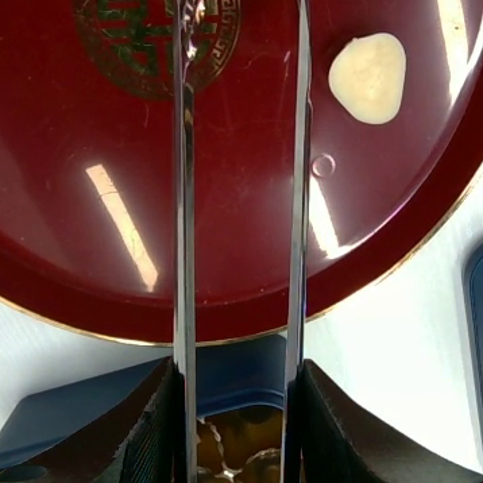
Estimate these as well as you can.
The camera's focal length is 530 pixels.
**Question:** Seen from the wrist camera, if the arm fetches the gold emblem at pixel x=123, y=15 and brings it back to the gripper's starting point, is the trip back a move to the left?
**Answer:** no

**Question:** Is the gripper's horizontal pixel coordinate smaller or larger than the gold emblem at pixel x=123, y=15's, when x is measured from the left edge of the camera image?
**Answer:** larger

